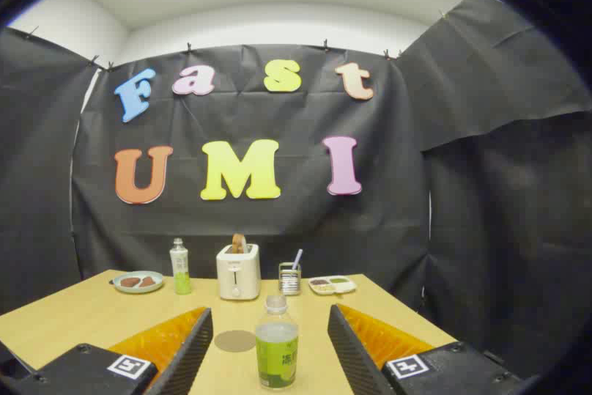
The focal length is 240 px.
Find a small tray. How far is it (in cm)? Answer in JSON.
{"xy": [332, 285], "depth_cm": 72.5}
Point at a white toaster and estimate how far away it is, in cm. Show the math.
Position in the image: (238, 273)
Opposite edges: (217, 273), (259, 271)
Size in pixels = √((259 - 217)² + (273 - 271)²) = 42 px
Real size ≈ 12.6 cm
Depth = focal length · real size / size in pixels = 240 · 12.6 / 42 = 72.0 cm
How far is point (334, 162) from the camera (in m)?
0.990
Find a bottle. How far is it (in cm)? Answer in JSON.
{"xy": [276, 344], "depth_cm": 25.6}
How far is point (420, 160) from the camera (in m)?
0.961
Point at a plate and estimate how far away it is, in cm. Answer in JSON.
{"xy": [137, 282], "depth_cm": 71.1}
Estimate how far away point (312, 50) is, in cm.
102.7
